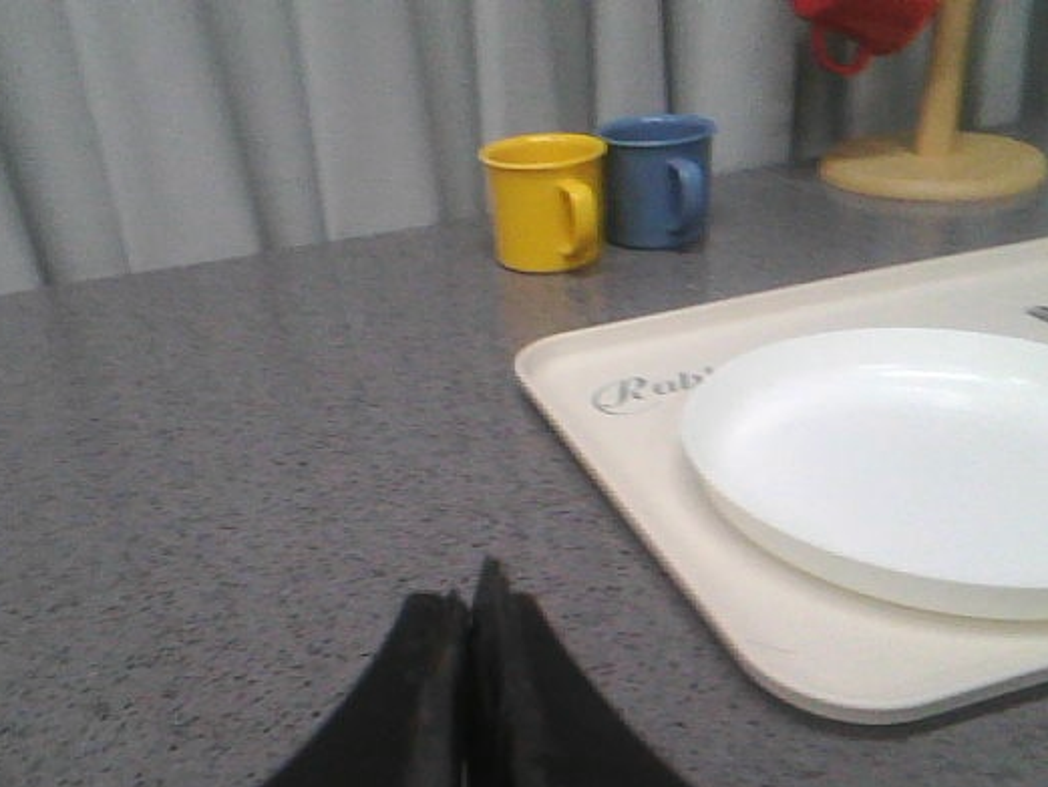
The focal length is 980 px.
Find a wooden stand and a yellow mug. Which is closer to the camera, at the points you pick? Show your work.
Wooden stand: pixel (948, 162), depth ~ 69.6 cm
Yellow mug: pixel (546, 176), depth ~ 57.5 cm
Depths: 57.5 < 69.6
Closer: yellow mug
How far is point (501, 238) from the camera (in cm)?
62.2
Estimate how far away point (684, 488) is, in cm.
37.8
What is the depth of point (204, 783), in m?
0.272
